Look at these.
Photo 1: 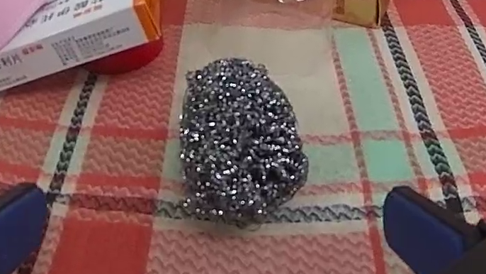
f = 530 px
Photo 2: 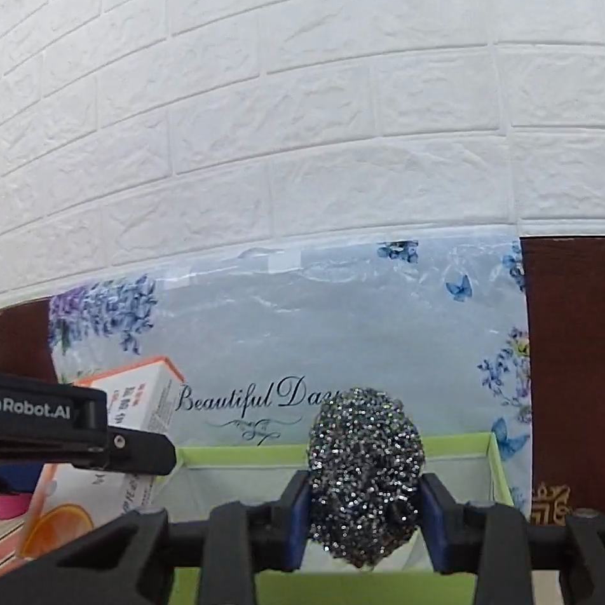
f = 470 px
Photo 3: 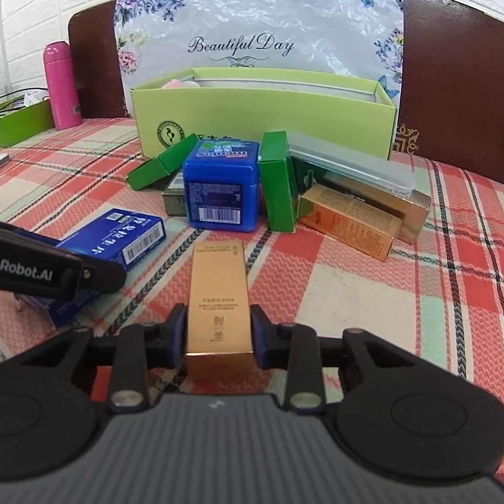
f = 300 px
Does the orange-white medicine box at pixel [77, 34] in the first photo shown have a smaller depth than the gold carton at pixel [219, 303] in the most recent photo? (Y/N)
N
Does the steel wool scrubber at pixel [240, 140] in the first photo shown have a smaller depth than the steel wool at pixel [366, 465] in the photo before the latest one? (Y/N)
N
